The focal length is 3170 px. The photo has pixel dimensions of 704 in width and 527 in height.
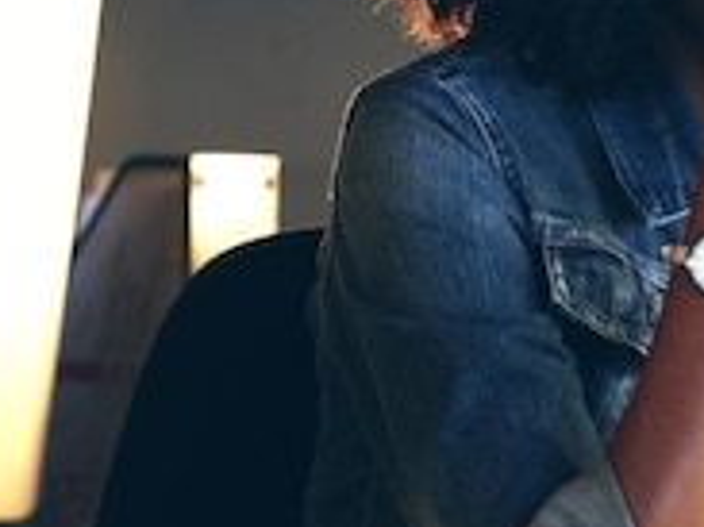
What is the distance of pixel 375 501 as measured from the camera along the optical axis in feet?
5.20

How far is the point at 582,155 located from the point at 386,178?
0.39ft

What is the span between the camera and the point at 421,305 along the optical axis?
1511 mm

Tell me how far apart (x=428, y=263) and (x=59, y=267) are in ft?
1.50

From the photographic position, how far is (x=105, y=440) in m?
2.07

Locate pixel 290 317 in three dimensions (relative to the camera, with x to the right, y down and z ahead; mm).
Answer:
(-32, 28, 1659)

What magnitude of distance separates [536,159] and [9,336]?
1.48ft

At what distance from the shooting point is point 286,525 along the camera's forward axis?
1656mm

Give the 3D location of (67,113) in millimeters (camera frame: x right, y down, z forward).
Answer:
(-170, -90, 1898)

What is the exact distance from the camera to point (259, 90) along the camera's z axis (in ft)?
9.35

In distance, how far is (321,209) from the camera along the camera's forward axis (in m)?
2.60

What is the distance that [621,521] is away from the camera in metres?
1.43

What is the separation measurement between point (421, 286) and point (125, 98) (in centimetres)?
156

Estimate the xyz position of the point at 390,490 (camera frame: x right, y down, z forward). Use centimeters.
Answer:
(2, 11, 156)

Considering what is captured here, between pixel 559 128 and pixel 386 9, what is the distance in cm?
104

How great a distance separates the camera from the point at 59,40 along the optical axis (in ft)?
6.19

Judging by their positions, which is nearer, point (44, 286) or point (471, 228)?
point (471, 228)

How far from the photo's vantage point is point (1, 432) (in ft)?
6.33

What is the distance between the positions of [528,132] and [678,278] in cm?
14
